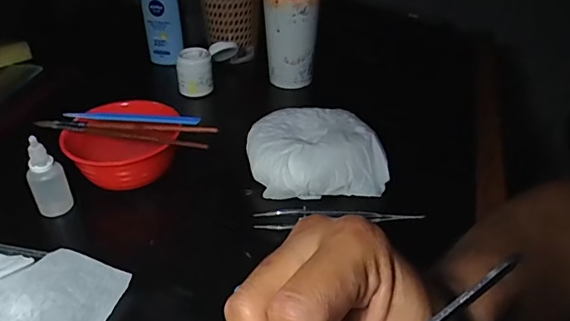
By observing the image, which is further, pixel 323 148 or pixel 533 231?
pixel 323 148

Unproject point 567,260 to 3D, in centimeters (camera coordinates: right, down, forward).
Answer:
(16.7, 6.0, 29.9)

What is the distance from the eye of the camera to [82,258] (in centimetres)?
34.5

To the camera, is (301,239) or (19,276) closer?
(301,239)

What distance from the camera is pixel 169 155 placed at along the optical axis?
417 mm

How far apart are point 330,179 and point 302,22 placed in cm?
22.7

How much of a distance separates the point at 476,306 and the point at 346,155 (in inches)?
8.44

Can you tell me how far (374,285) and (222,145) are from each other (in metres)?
0.400

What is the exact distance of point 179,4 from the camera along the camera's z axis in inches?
25.90

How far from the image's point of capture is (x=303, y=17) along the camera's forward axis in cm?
55.7

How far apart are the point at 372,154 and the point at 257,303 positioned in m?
0.281

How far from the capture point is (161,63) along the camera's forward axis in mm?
680

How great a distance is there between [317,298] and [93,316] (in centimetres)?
22.3

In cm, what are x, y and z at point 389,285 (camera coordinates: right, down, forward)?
(3.9, 4.8, 18.5)

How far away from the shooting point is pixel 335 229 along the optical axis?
0.193 meters

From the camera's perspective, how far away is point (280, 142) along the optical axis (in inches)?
17.50

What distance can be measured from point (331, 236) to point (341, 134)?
0.267 meters

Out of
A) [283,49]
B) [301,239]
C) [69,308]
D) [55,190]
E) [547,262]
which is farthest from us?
[283,49]

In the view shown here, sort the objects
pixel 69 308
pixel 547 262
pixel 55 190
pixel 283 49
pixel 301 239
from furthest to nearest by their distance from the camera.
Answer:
pixel 283 49
pixel 55 190
pixel 69 308
pixel 547 262
pixel 301 239

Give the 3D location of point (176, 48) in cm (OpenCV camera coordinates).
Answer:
(-15.2, -15.7, 65.9)

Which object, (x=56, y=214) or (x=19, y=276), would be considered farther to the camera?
(x=56, y=214)

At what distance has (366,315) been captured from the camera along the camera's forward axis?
7.40 inches

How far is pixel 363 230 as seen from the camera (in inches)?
7.47
